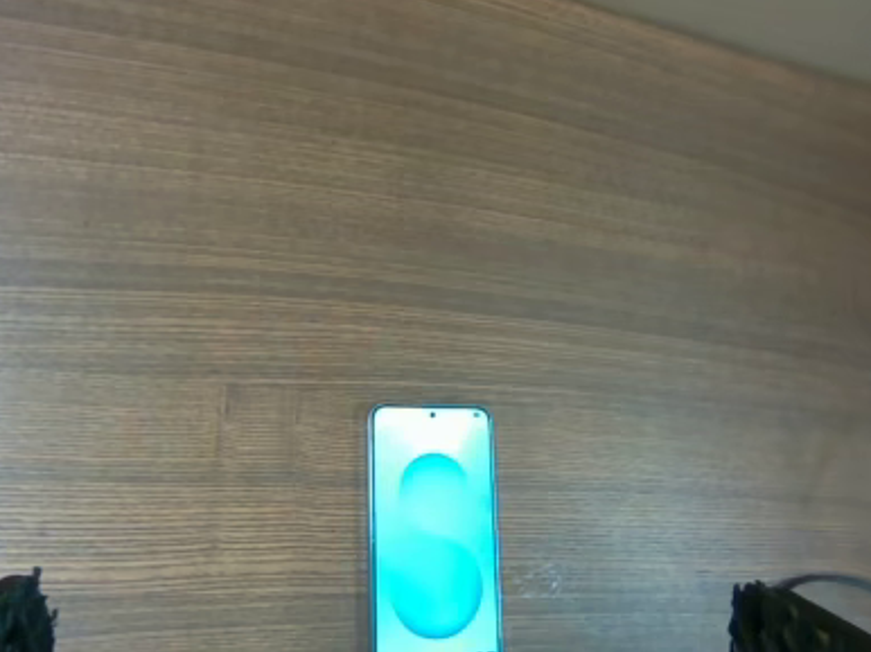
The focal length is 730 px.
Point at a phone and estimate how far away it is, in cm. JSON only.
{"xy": [432, 441], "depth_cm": 39.4}
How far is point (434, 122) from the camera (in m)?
0.445
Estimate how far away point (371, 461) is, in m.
0.386
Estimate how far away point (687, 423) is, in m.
0.465
